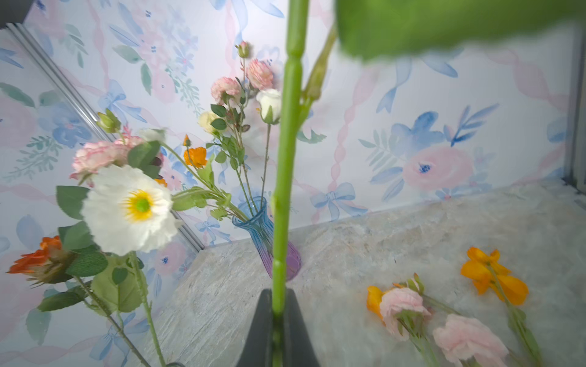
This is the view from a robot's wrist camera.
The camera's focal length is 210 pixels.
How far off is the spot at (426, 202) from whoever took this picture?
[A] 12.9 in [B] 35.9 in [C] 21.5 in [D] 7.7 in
C
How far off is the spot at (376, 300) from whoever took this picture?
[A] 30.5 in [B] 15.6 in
B
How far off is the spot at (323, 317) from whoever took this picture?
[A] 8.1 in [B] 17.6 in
B
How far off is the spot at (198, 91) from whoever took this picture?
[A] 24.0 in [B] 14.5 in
A
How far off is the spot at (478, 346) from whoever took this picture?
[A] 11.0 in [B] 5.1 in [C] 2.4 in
A
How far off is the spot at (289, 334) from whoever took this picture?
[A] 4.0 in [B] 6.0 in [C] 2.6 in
C
